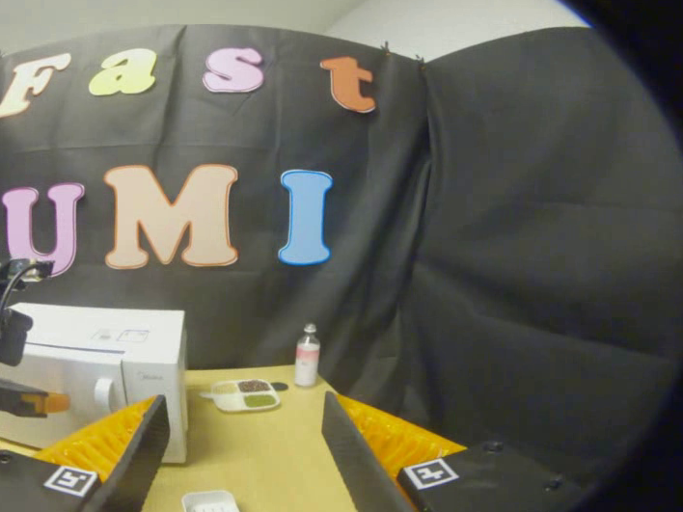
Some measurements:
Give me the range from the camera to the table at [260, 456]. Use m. 0.457 meters
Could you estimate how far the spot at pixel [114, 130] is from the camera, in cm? 63.9 centimeters
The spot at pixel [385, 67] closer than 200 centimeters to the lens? Yes
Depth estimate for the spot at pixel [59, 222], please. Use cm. 56.5 centimeters
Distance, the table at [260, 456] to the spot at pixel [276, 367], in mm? 429 millimeters
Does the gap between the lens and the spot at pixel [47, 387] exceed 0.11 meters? Yes
